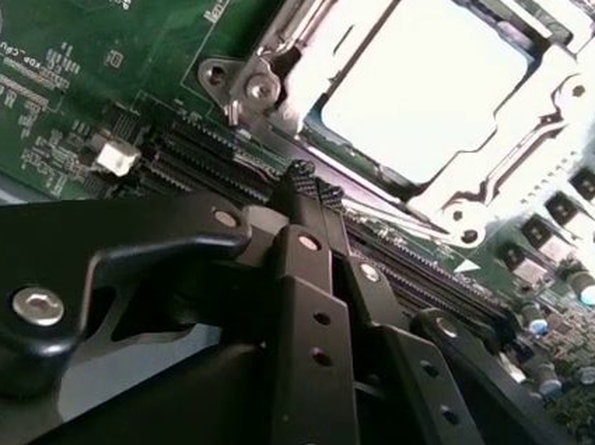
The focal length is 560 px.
* **estimated depth of the cpu at (424, 86) (millimeters):** 148
* **the green board at (95, 35) vs point (496, 214) farther:** point (496, 214)
* **point (347, 191) distance from lens (millimeters):** 171
